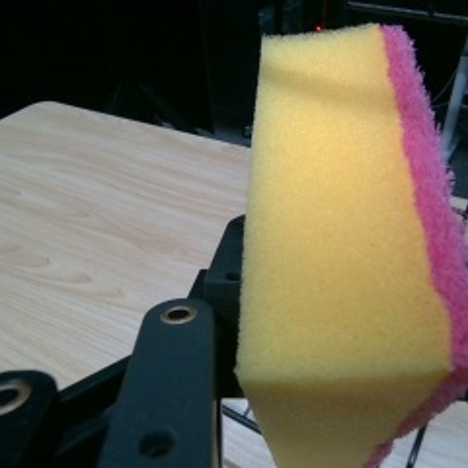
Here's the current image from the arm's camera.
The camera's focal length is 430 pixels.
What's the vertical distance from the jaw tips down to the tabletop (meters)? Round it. 0.18 m
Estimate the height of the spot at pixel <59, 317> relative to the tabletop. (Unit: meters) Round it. 0.00 m
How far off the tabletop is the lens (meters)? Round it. 0.26 m
